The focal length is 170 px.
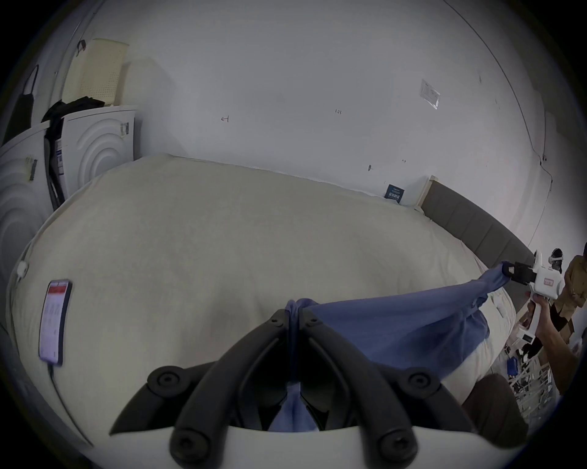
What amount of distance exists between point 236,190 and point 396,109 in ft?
3.861

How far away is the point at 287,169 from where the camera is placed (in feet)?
3.439

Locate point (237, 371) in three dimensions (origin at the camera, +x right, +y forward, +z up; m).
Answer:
(-0.021, 0.049, -0.050)

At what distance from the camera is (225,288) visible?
25.5 centimetres

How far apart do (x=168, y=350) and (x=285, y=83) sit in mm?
1186

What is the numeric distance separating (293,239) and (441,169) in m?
1.605

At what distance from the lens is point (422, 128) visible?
90.9 centimetres

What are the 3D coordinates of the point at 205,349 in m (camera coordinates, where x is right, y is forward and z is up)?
(-0.111, 0.169, -0.144)

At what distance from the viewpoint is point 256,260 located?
12.75 inches

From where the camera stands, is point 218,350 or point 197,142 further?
point 197,142

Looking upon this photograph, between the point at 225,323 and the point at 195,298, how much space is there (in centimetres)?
6.1

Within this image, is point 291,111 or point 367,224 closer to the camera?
point 367,224

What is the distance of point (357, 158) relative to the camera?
41.21 inches

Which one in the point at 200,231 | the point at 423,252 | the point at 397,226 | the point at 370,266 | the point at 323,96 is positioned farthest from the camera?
the point at 323,96

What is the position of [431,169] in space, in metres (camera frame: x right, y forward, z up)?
(1.176, 1.109, 0.559)

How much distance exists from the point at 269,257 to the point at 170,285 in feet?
0.628

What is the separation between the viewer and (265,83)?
73.3cm

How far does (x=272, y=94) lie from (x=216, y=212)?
2.737 ft

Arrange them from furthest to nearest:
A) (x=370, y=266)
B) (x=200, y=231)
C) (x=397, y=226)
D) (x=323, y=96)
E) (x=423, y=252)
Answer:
(x=323, y=96), (x=397, y=226), (x=423, y=252), (x=370, y=266), (x=200, y=231)

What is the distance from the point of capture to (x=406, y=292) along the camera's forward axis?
0.354m

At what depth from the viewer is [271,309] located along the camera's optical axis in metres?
0.248

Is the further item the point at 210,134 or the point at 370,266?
the point at 210,134

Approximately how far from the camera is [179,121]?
774mm
